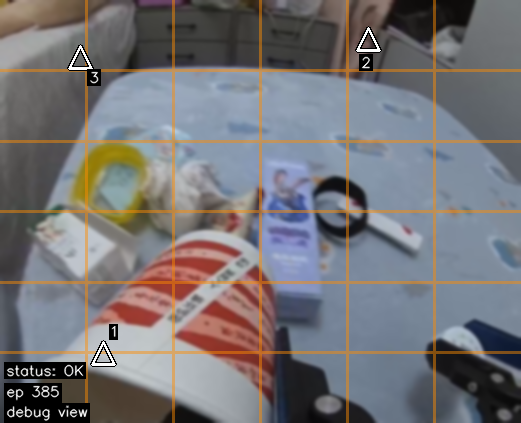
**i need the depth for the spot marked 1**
Close to 6.4 cm.

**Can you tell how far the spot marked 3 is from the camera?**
Around 80.3 cm.

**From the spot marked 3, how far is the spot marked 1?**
The distance is about 102.3 cm.

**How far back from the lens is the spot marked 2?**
It's roughly 142.5 cm from the lens.

